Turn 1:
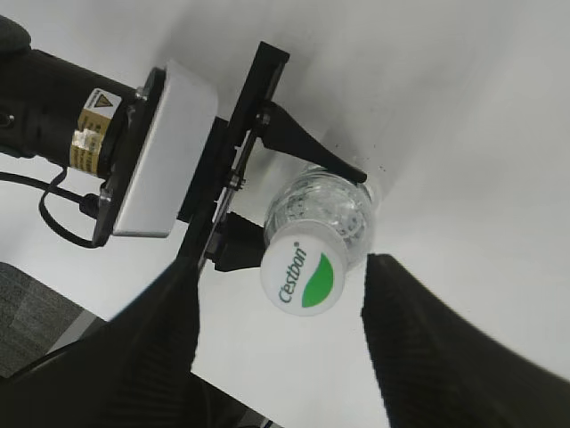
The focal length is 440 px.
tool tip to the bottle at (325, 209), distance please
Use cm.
10.2cm

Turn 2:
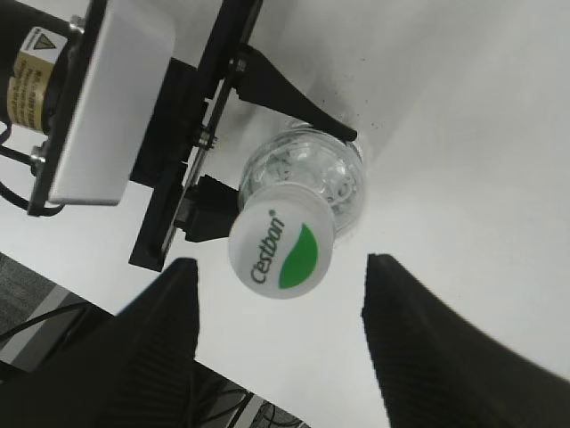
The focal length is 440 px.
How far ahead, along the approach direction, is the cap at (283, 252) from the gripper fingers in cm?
1.1cm

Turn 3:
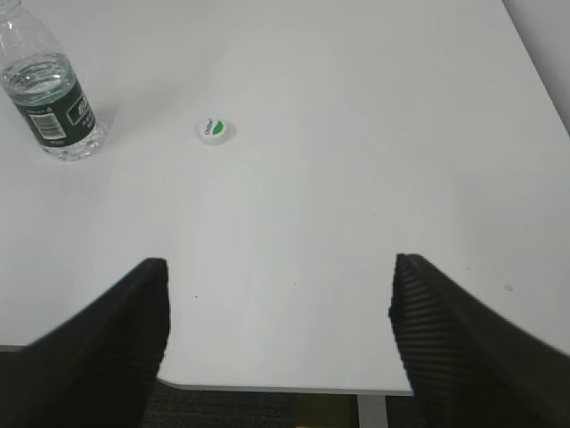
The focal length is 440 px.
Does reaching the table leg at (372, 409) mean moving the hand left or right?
right

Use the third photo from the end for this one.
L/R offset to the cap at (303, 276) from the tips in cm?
right 0.8cm

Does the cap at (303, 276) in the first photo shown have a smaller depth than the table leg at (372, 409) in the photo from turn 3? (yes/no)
yes

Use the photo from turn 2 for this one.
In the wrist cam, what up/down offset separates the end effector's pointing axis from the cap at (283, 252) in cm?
up 0.5cm

